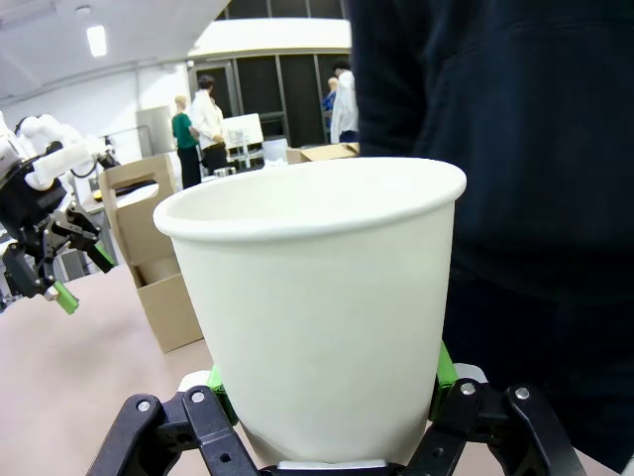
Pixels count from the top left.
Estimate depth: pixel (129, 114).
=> 5.19 m
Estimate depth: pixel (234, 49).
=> 5.35 m
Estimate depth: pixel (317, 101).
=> 6.40 m
